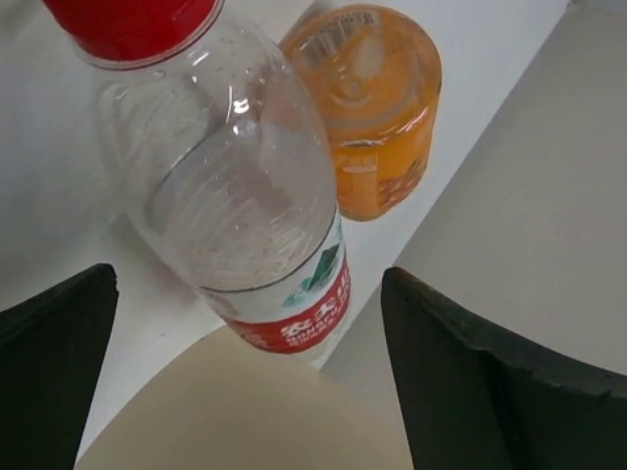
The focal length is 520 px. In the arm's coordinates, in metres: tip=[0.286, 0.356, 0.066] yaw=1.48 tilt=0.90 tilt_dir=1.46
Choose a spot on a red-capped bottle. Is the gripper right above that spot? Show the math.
Red-capped bottle: pixel (221, 174)
Spot straight below the gripper: (245, 275)
Offset right in the image ≈ 0.002 m
Offset up in the image ≈ 0.037 m
Image right, in the arm's axes = (cos(yaw), sin(yaw)) = (cos(1.48), sin(1.48)) = (0.091, 0.996)
Image up, in the arm's axes = (-sin(yaw), cos(yaw)) = (-0.996, 0.091)
Move = offset right × image right + offset up × image up = 0.002 × (0.091, 0.996) + 0.037 × (-0.996, 0.091) = (-0.037, 0.005) m
Target = tip + move = (0.286, 0.356) + (-0.037, 0.005) = (0.249, 0.361) m
Distance to move = √((-0.037)² + 0.005²) = 0.037 m
Lined up (within 0.02 m)? 0.037 ≥ 0.02, so no
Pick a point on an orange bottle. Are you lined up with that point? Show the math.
Orange bottle: pixel (366, 108)
Spot straight below the gripper: (245, 275)
Offset right in the image ≈ 0.077 m
Offset up in the image ≈ 0.009 m
Image right, in the arm's axes = (cos(yaw), sin(yaw)) = (cos(1.48), sin(1.48)) = (0.091, 0.996)
Image up, in the arm's axes = (-sin(yaw), cos(yaw)) = (-0.996, 0.091)
Move = offset right × image right + offset up × image up = 0.077 × (0.091, 0.996) + 0.009 × (-0.996, 0.091) = (-0.002, 0.078) m
Target = tip + move = (0.286, 0.356) + (-0.002, 0.078) = (0.284, 0.434) m
Distance to move = √((-0.002)² + 0.078²) = 0.078 m
Lined up (within 0.02 m)? 0.078 ≥ 0.02, so no
